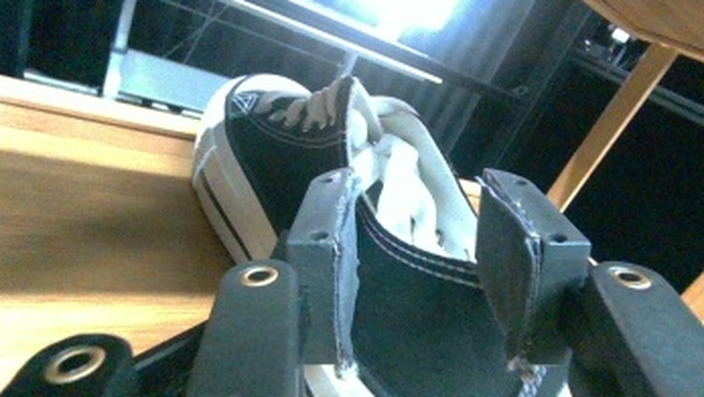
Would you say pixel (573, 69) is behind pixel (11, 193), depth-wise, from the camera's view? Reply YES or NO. YES
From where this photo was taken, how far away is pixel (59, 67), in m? 1.47 m
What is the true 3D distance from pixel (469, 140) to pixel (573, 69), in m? 0.40 m
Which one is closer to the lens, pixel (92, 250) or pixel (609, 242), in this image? pixel (92, 250)
